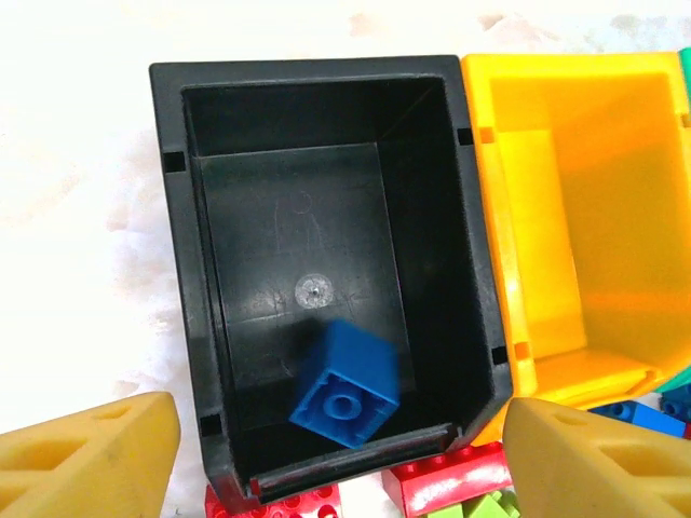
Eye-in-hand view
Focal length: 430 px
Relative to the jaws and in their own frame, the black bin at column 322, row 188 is 11 millimetres left, 6 millimetres up and 158 millimetres forward.
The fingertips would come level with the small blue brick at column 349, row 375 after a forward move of 62 millimetres.
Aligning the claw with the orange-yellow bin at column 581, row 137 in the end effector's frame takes 143 millimetres right and 29 millimetres up.
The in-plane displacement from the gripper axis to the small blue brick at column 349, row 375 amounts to 3 millimetres right and 41 millimetres down.
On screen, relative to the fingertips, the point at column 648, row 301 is higher.
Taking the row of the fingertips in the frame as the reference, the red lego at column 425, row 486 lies below it.
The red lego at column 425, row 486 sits 209 millimetres from the camera.
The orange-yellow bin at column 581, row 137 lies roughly 241 millimetres from the fingertips.
